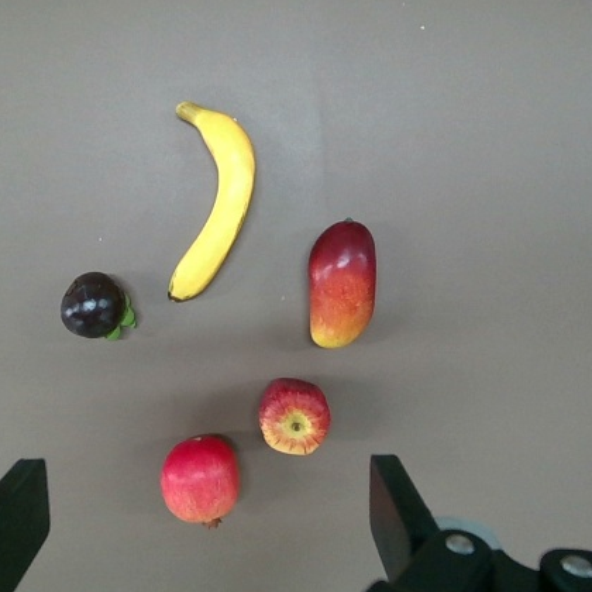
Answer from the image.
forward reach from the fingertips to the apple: 0.33 metres
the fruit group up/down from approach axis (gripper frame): down by 0.16 metres
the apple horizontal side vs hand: right
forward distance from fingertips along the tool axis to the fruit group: 0.33 metres
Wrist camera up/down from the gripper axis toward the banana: up
